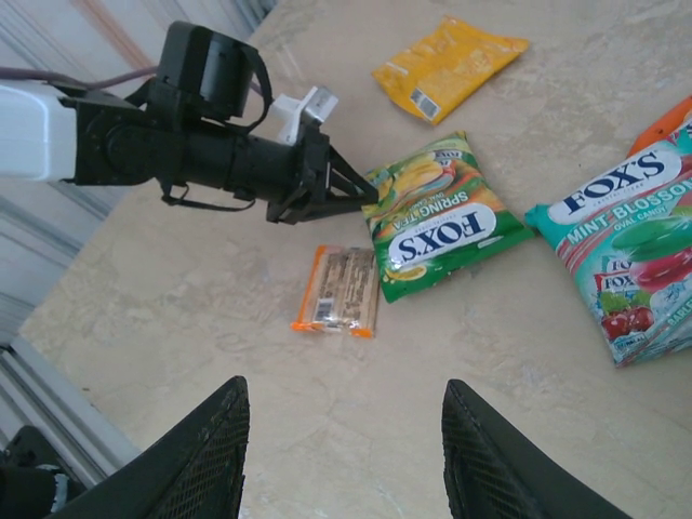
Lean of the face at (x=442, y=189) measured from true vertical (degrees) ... 81°
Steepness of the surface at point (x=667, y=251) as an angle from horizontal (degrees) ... 11°
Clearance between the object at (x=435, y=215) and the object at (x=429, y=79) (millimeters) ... 45 millimeters
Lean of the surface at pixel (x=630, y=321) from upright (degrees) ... 59°
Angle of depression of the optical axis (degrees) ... 54°
